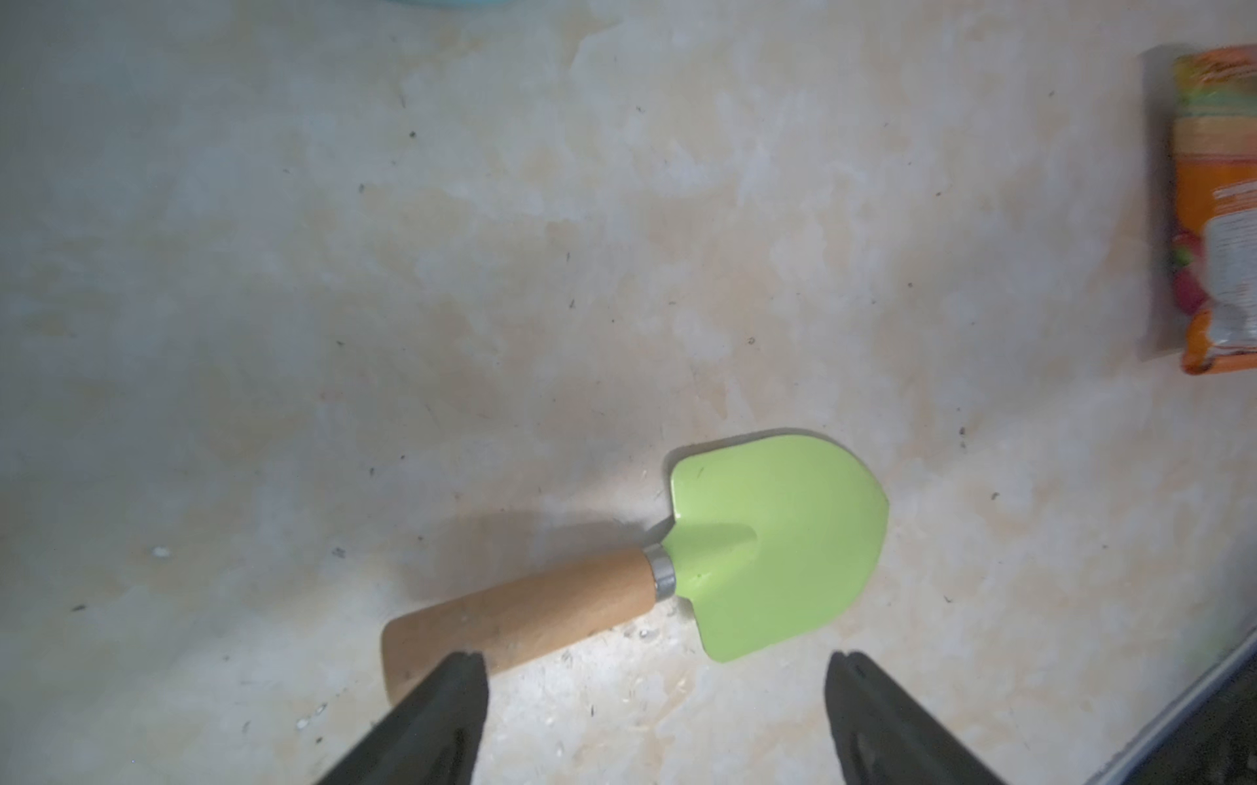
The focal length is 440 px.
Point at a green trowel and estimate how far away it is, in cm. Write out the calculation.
Location: (770, 549)
Opposite edges: (384, 678), (883, 494)
Size in the image = √((883 - 384)² + (678 - 494)²) = 532 px
Actual size ≈ 19.4 cm
Distance = focal length × actual size / size in the image = 440 × 19.4 / 532 = 16.0 cm
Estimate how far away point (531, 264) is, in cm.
14.9
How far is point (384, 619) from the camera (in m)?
0.142
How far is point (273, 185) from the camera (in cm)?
12.9
